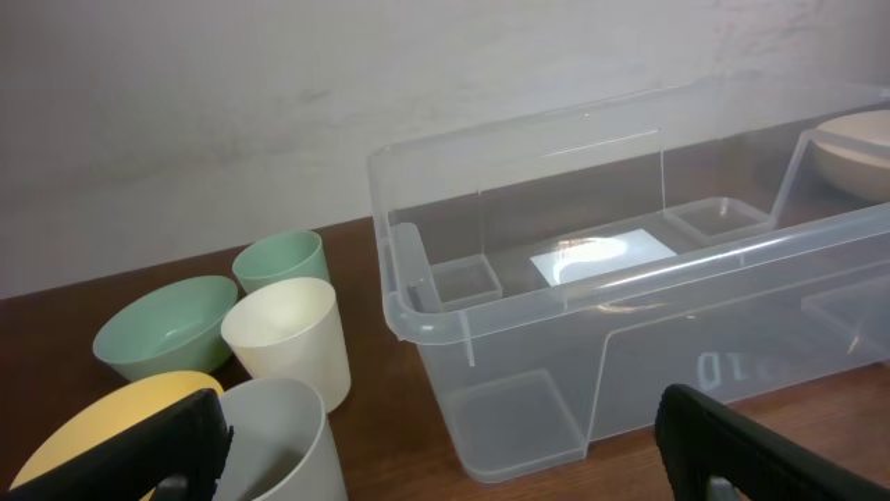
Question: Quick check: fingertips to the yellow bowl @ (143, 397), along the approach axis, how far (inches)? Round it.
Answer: Close to 7 inches.

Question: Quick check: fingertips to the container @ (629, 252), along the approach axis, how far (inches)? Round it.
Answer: Close to 13 inches.

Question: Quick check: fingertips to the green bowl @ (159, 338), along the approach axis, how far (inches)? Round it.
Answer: Close to 11 inches.

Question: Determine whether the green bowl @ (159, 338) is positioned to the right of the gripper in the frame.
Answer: No

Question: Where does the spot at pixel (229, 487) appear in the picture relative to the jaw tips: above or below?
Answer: In the picture, the spot at pixel (229, 487) is below the jaw tips.

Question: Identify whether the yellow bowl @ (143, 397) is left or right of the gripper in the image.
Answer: I'd say left.

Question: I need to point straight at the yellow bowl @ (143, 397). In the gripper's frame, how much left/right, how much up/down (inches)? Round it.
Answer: It's 8 inches left and 6 inches down.

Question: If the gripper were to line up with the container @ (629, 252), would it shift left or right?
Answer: I'm going with right.

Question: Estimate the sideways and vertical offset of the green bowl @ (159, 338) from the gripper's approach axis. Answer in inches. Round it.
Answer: Move 11 inches left and 8 inches down.

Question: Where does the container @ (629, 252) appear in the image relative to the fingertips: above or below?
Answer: In the image, the container @ (629, 252) is above the fingertips.

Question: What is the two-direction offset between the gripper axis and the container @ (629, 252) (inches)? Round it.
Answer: Move 7 inches right and 5 inches down.

